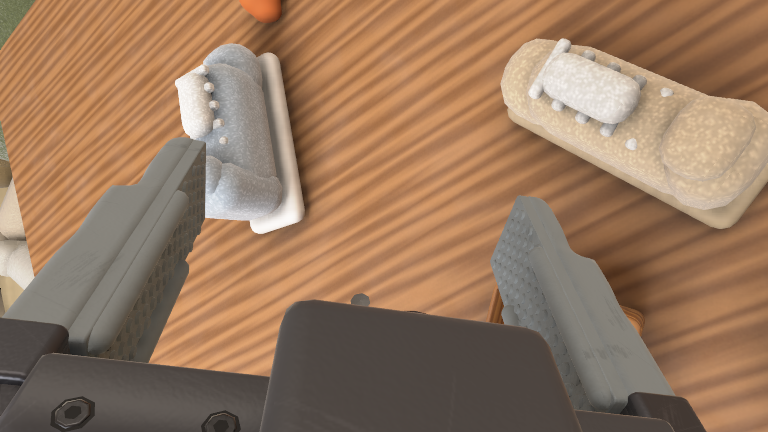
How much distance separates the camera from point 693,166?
24.1 centimetres

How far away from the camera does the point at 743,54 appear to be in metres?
0.318

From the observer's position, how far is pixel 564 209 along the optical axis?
1.204ft

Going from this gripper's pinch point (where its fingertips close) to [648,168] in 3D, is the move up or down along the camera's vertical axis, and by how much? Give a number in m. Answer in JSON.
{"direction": "up", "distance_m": 0.023}

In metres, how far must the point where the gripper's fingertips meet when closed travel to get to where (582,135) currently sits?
0.192

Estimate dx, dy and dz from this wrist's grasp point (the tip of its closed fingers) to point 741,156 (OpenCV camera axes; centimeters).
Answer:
(17.8, -2.5, 8.0)

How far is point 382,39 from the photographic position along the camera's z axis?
456mm

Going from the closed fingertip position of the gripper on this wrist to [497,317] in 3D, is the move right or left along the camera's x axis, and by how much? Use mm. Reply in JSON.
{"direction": "right", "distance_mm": 87}

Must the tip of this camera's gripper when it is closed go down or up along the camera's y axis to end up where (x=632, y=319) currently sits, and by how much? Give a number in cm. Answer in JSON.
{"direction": "down", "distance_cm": 6.4}

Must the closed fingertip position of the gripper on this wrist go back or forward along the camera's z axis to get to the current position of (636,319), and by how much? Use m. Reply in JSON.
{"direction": "forward", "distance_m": 0.140}

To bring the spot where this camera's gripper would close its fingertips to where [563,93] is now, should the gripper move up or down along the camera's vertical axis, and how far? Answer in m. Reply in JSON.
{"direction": "up", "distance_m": 0.066}

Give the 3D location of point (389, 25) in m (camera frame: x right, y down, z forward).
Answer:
(0.005, -0.173, 0.454)

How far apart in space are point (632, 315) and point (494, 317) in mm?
85

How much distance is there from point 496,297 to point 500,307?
0.018 m

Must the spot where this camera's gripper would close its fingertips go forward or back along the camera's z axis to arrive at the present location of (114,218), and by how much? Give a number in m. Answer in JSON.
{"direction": "back", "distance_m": 0.051}

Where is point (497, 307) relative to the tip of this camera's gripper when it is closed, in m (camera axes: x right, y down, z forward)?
(0.085, 0.066, 0.184)

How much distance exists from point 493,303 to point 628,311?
85mm

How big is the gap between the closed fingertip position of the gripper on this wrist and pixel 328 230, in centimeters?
31.9

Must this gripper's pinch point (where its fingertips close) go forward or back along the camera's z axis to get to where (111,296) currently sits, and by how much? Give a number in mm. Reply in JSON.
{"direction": "back", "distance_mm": 68}

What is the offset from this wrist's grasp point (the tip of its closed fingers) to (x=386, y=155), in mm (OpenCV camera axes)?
(10, -51, 288)
